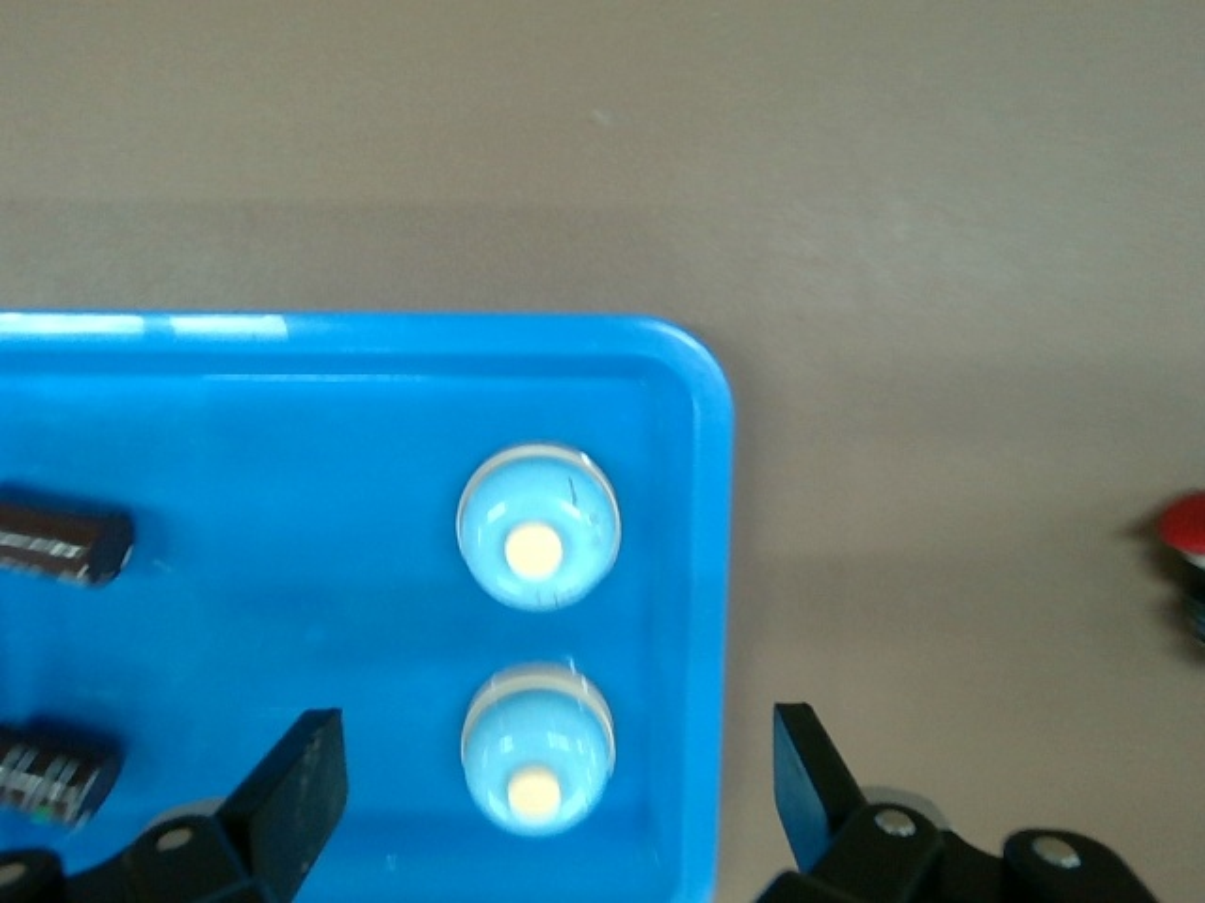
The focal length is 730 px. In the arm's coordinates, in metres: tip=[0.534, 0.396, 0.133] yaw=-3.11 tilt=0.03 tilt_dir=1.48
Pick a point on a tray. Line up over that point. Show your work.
Tray: at (290, 456)
Going straight down, the gripper lands at: (575, 580)
Error right in the picture ~ -0.115 m
Error up in the picture ~ 0.041 m
Picture right, in the arm's axes = (cos(yaw), sin(yaw)) = (cos(-3.11), sin(-3.11)) = (-1.000, -0.032)
Picture up, in the arm's axes = (-sin(yaw), cos(yaw)) = (0.032, -1.000)
Move = error right * picture right + error up * picture up = -0.115 * (-1.000, -0.032) + 0.041 * (0.032, -1.000) = (0.116, -0.037) m
Target = tip + move = (0.534, 0.396) + (0.116, -0.037) = (0.650, 0.359) m
Distance to move = sqrt(0.116**2 + (-0.037)**2) = 0.122 m
Lined up already (within 0.02 m)? 0.122 >= 0.02, so no
